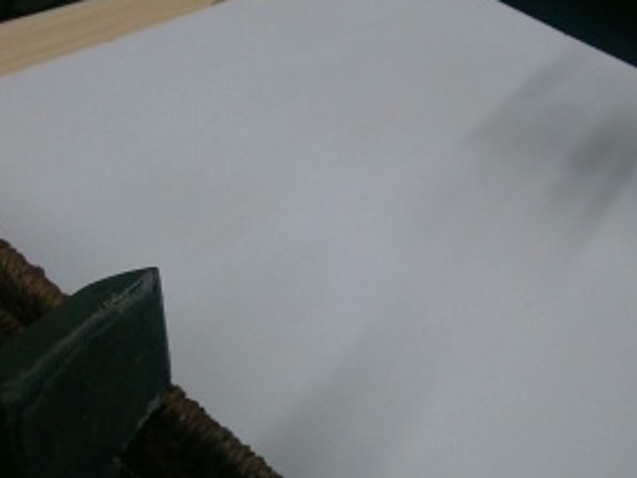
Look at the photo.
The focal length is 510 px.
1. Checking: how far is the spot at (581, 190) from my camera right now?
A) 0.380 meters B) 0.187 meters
A
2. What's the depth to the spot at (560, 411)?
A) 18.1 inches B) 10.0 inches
B
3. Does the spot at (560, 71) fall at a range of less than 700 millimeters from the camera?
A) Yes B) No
A
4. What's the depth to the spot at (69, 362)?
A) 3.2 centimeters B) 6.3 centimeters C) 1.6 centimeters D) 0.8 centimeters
B
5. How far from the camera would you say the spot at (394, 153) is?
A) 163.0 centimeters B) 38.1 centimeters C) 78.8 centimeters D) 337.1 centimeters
B
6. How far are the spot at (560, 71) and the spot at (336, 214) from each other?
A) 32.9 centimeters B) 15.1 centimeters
A
